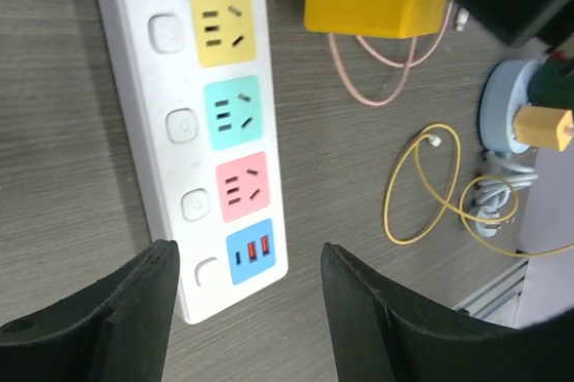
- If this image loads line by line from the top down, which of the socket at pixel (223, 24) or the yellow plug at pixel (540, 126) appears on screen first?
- the socket
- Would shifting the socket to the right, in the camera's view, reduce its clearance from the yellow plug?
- yes
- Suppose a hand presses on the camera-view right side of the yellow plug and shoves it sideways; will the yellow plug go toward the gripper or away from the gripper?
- toward the gripper
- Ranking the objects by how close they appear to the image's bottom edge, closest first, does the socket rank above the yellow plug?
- no
